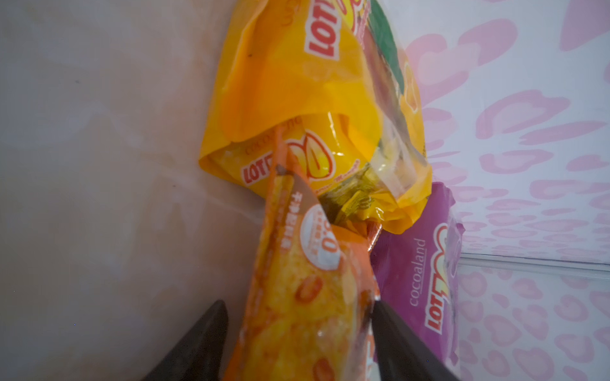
Tell me how far it is between the orange pouch at pixel (314, 264) and the spot at (117, 150).
Answer:
7.8 cm.
Looking at this photo, what's the depth of the orange pouch at pixel (314, 264)?
Answer:
7.6 cm.
Given the spot at (117, 150) and the spot at (424, 255), return the one closer to the camera.
Answer:
The spot at (117, 150).
What's the depth to the spot at (112, 20)?
Answer:
7.4 cm.
